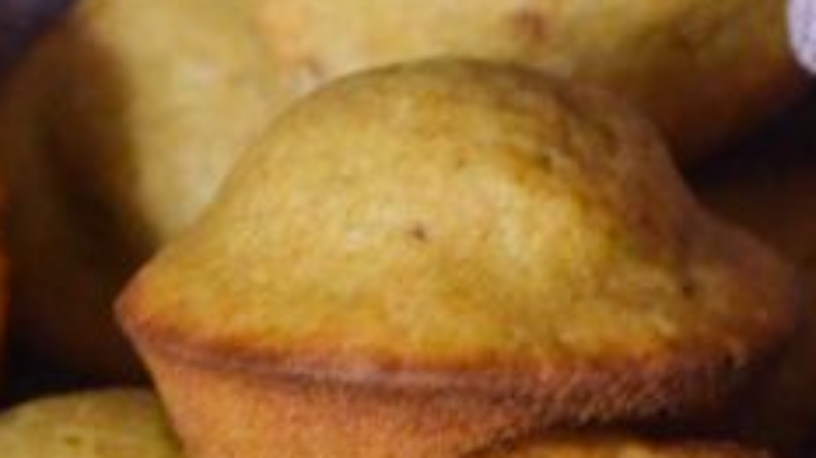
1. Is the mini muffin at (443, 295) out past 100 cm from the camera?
no
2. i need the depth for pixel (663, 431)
roughly 45.9 cm
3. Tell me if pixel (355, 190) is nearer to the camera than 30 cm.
no
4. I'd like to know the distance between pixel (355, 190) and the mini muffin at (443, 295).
roughly 1.2 cm
